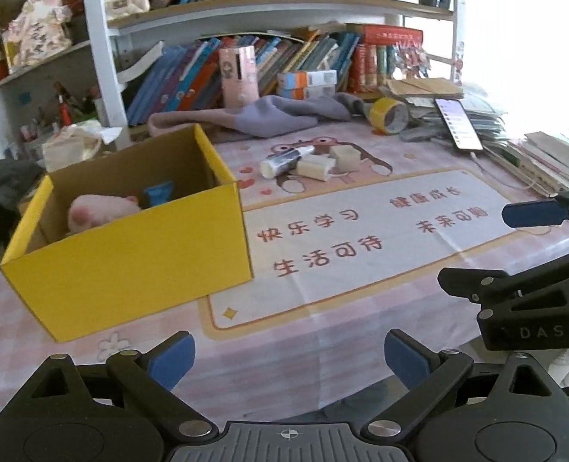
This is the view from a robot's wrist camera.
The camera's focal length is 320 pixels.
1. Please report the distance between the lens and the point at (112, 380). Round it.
Seen from the camera, the point at (112, 380) lies at a depth of 3 inches.
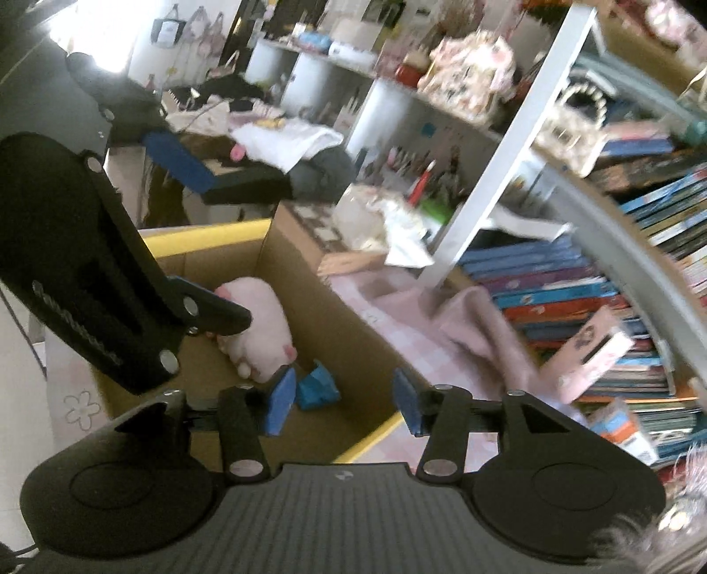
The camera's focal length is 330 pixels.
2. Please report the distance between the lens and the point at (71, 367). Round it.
Seen from the camera, the point at (71, 367) lies at a depth of 9 inches.
